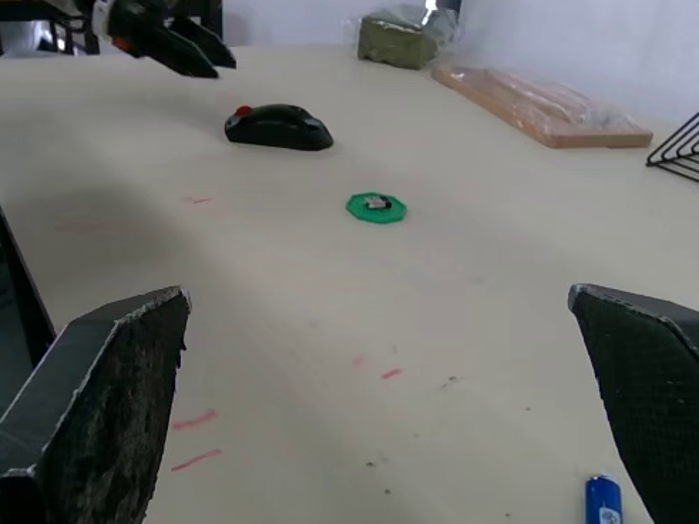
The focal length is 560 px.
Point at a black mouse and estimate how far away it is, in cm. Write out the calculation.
Location: (281, 126)
Edge pixels: (229, 119), (328, 131)
Size in pixels = √((328 - 229)² + (131 - 119)²) = 100 px
Actual size ≈ 9.5 cm
Depth = focal length · actual size / size in pixels = 560 · 9.5 / 100 = 53.2 cm
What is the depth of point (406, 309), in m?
0.33
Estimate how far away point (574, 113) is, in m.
0.66
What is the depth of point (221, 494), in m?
0.21
